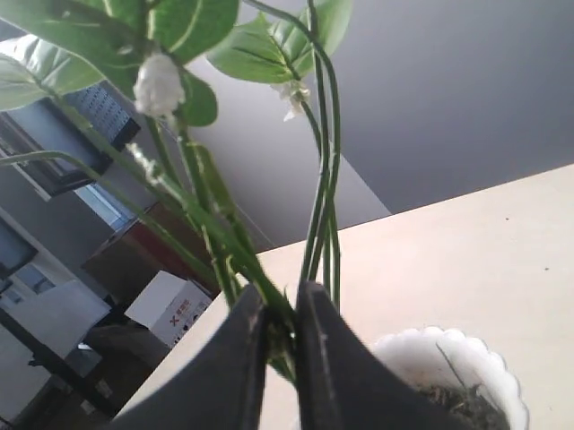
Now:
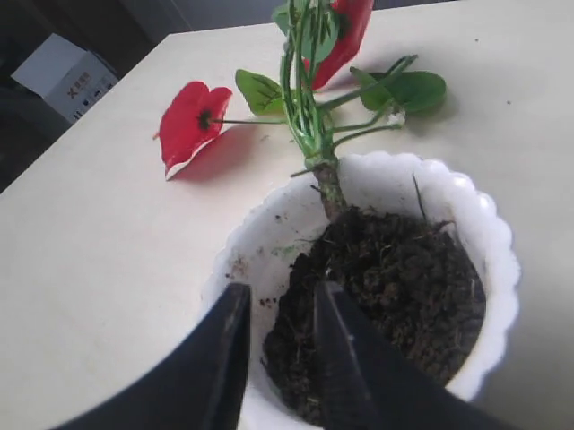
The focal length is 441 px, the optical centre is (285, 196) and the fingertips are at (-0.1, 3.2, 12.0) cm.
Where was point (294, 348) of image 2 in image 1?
out of view
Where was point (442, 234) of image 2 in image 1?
[478, 398]
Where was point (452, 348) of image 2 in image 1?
out of view
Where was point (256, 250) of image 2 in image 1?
out of view
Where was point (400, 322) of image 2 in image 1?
out of view
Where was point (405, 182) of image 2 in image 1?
[436, 353]
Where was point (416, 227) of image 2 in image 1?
[458, 396]
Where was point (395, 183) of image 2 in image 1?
[428, 355]
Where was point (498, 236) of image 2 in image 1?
[509, 388]
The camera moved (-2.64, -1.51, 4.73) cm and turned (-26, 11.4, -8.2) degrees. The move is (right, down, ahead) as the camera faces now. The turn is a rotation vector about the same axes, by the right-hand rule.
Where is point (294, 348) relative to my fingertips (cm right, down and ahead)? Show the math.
Match in image 1: out of view, so can't triangulate
Depth by eye ≈ 18.8 cm
Right of the camera = (x - centre x) × depth / focal length = (294 - 285) × 18.8 / 441 = 0.4 cm
Down from the camera = (y - centre y) × depth / focal length = (348 - 196) × 18.8 / 441 = 6.5 cm
From the fingertips = (right, down, depth) - fingertips = (0.4, 6.5, 18.8) - (-0.1, 3.2, 12.0) = (0.5, 3.3, 6.8) cm
If I closed now, would that point be between the fingertips? no
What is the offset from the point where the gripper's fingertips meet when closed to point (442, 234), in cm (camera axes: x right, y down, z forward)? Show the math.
Match in image 1: (478, 398)
Lens distortion: small
Corrected for the turn = (478, 398) rotated by (26, -11.4, 8.2) degrees = (354, 196)
Disparity in x = 354 - 442 = -88 px
Pixels from centre = 354 - 285 = 69 px
Depth = (focal length × move right - pixels from centre × move ahead) / disparity = (441 × (-2.64) - 69 × 4.73) / (-88) = (-1164.24 - 326.37) / (-88) = -1490.61 / (-88) = 16.9 cm
Right of the camera = (x - centre x) × depth / focal length = (442 - 285) × 16.9 / 441 = 6.0 cm
Down from the camera = (y - centre y) × depth / focal length = (234 - 196) × 16.9 / 441 = 1.5 cm
From the fingertips = (right, down, depth) - fingertips = (6.0, 1.5, 16.9) - (-0.1, 3.2, 12.0) = (6.1, -1.7, 4.9) cm
If I closed now, would that point be between the fingertips? no
